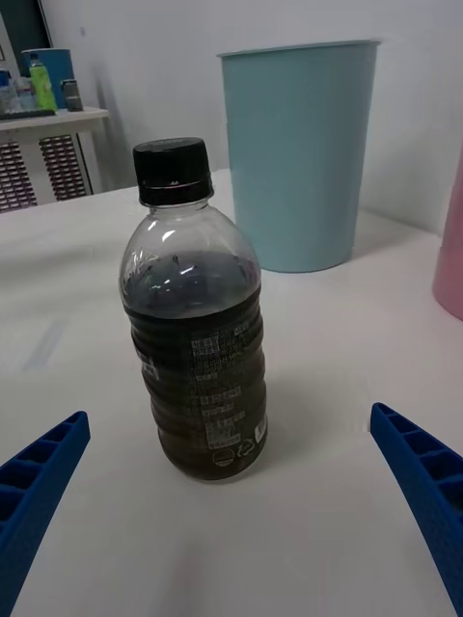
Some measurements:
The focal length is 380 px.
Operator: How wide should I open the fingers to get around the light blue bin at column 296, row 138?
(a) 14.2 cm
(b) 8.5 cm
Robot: a
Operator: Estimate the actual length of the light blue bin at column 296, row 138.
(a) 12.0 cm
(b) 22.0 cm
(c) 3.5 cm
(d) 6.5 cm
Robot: b
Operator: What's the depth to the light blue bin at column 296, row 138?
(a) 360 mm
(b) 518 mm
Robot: a
